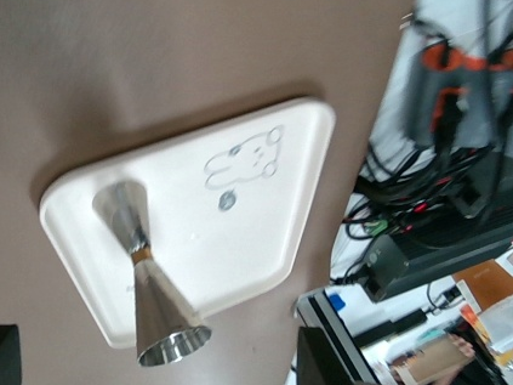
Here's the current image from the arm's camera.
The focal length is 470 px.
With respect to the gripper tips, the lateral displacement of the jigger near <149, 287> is 13 millimeters left.
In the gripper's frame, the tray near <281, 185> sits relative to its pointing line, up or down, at 33 millimeters up.
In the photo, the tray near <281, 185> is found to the right of the gripper.
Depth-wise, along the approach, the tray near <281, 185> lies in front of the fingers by 252 millimeters.
